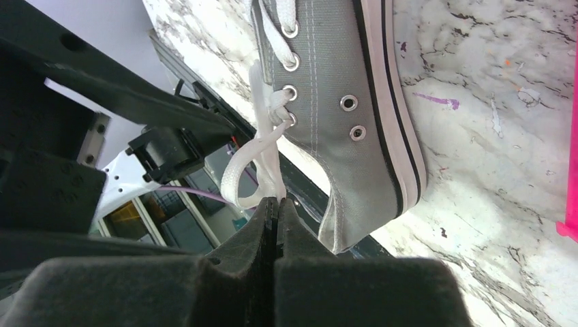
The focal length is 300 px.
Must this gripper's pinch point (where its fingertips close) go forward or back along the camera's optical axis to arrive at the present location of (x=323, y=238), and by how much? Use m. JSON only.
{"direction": "forward", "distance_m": 0.049}

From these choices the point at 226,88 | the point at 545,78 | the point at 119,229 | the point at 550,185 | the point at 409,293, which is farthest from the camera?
the point at 119,229

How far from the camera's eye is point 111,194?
1.346ft

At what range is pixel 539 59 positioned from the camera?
111 millimetres

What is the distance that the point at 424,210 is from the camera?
0.217 m

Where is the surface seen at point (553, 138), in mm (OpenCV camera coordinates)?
(110, -11, 123)

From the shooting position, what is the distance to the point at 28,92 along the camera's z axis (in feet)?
0.452

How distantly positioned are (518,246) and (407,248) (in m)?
0.107

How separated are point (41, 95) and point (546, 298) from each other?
0.973ft

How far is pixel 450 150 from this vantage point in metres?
0.168

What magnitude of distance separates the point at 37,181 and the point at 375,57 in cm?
17.7

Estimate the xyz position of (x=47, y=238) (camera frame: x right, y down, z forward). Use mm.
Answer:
(-99, 30, 119)

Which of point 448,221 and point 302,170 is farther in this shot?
point 302,170

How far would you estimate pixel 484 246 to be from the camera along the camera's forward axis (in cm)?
18.9

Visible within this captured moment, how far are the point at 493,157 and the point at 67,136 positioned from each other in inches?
8.95

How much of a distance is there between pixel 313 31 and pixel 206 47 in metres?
0.298

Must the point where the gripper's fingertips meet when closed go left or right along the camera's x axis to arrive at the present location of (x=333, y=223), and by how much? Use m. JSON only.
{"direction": "right", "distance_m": 0.033}

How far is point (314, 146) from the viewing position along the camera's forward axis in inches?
6.66

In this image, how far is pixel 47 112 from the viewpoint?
0.486 ft

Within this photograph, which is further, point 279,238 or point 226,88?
point 226,88

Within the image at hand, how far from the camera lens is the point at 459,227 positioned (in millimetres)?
197

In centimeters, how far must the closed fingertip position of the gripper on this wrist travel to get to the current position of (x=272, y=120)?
5.0

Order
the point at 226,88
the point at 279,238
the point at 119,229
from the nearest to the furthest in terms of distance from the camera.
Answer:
the point at 279,238 < the point at 226,88 < the point at 119,229

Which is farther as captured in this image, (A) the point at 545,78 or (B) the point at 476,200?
(B) the point at 476,200

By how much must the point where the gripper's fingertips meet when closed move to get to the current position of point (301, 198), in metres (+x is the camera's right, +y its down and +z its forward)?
(0.021, 0.028, 0.270)

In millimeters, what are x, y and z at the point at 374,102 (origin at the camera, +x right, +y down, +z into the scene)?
(44, -33, 154)
